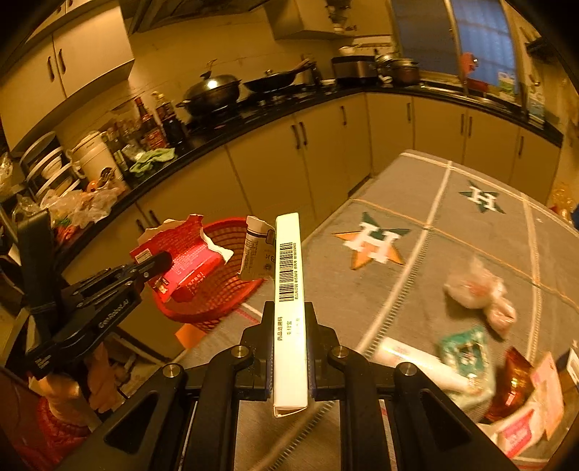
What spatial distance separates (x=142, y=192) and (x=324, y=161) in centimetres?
96.7

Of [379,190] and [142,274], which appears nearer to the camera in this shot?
[142,274]

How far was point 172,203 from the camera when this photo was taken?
0.701 metres

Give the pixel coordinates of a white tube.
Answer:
[415, 362]

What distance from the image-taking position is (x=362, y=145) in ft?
4.628

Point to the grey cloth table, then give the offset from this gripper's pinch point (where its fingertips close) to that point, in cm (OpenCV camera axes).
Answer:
(415,253), offset (16.7, -3.2, 12.2)

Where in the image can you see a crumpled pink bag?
(477, 286)

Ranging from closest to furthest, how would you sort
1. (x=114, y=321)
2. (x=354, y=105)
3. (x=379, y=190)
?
(x=114, y=321) < (x=379, y=190) < (x=354, y=105)

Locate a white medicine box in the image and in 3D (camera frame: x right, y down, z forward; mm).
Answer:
(289, 290), at (2, 19, 105)

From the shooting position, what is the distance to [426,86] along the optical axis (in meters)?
1.092

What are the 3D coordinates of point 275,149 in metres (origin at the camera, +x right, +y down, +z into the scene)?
(-0.044, -0.452, 0.922)

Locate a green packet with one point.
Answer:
(466, 355)

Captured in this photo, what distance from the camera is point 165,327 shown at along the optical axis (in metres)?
0.871

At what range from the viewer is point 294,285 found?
0.106 meters

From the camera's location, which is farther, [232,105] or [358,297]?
[232,105]

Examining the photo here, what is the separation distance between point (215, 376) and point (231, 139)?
850 mm

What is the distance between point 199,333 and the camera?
43.1cm

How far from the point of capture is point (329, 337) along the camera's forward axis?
0.088m

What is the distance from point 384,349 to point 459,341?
8.3 cm

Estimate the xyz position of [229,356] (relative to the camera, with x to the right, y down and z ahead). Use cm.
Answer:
(-2.1, 3.9, 7.4)

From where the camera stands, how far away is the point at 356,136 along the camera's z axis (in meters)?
1.313

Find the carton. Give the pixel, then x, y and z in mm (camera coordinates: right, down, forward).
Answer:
(188, 261), at (-100, 12, 215)

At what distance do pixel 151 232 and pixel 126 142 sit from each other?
861mm
